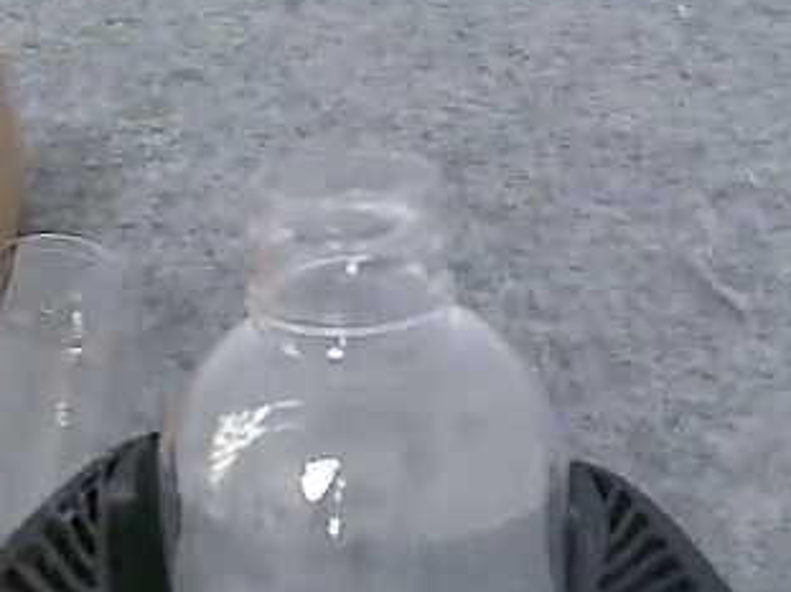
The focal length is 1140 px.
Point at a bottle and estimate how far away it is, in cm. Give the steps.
Position in the image: (362, 542)
Edges: (176, 505), (560, 505)
Span in the image = 560 - 176 = 384 px
Real span ~ 4.1 cm
Distance from the camera = focal length * real span / span in the image = 1140 * 4.1 / 384 = 12.2 cm
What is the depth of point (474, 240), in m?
0.347
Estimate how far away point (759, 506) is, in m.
0.283
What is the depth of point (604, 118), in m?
0.397
